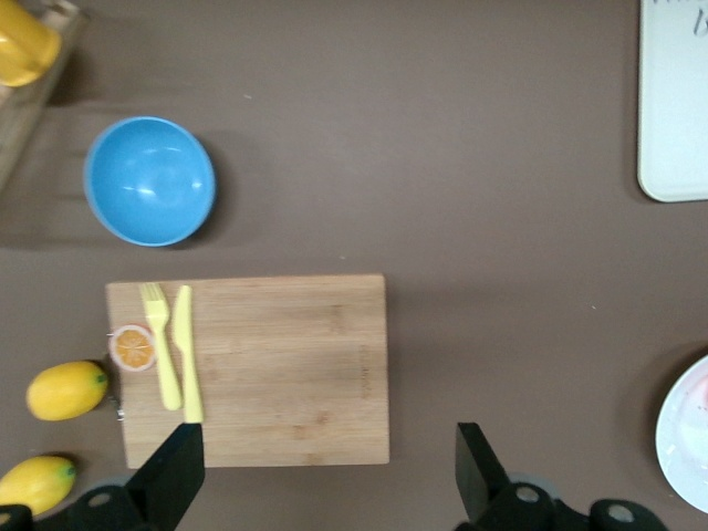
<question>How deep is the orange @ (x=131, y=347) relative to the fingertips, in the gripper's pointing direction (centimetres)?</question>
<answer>The orange @ (x=131, y=347) is 33.8 cm ahead.</answer>
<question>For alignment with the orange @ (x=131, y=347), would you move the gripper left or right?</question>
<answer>The orange @ (x=131, y=347)? left.</answer>
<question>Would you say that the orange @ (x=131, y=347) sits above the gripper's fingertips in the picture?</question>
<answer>Yes.</answer>
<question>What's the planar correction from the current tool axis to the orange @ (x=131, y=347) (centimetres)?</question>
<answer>It's 26.0 cm to the left and 6.0 cm down.</answer>
